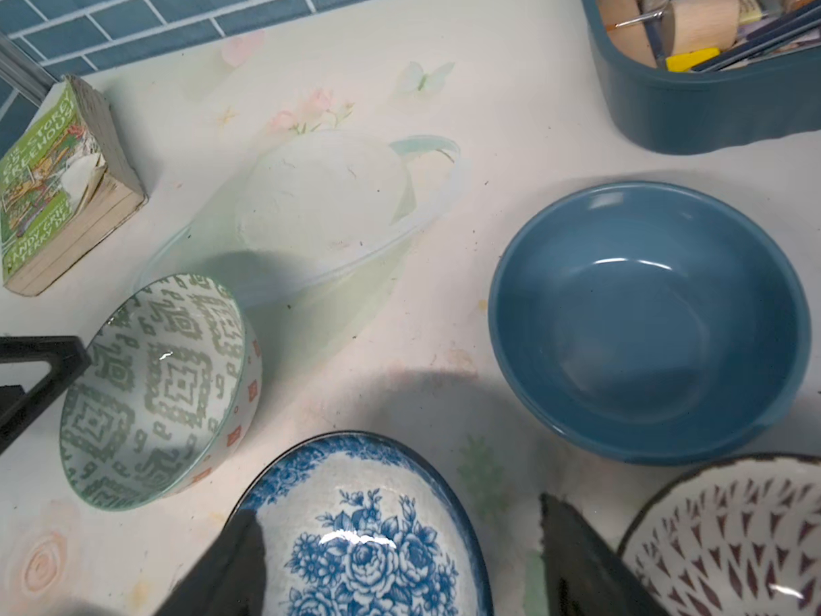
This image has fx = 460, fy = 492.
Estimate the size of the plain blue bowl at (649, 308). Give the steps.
Physical size ≈ 11.6 cm
Edge pixels: (643, 462), (655, 183)
Size in pixels = √((655 − 643)² + (462 − 183)²) = 279 px
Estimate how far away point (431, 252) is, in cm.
28.6
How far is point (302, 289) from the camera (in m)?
0.31
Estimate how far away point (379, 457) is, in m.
0.20
